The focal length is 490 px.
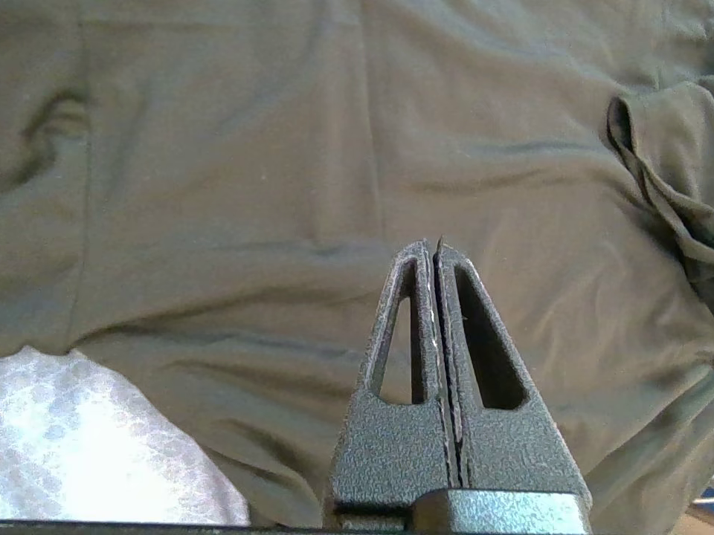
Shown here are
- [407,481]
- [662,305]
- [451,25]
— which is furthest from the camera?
[662,305]

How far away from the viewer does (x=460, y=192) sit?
0.238 m

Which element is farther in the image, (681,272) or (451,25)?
(681,272)

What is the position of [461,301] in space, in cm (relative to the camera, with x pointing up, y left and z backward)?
(-0.8, -2.4, -10.8)

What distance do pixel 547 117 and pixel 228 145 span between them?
0.593 ft

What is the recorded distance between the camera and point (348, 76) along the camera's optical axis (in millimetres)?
205

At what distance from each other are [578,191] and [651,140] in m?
0.083

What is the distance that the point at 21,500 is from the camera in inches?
7.21

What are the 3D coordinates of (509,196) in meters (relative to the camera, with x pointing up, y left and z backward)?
(0.038, -0.082, -0.254)

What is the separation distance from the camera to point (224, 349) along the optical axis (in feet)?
0.605

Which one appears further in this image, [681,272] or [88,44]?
[681,272]

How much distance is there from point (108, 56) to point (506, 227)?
0.192m

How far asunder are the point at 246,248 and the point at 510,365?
4.79 inches

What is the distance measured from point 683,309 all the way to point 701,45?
0.196 m

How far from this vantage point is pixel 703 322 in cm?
34.7

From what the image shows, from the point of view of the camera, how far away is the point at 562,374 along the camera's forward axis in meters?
0.277

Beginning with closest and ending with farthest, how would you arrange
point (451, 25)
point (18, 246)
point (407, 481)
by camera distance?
point (407, 481), point (18, 246), point (451, 25)

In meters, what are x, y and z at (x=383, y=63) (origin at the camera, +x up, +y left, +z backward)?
(0.091, -0.012, -0.214)

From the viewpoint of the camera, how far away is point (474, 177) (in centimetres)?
23.9

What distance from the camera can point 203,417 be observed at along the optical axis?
0.184 metres

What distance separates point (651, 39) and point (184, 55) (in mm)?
306

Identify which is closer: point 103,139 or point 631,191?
point 103,139

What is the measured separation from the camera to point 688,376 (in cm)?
33.5
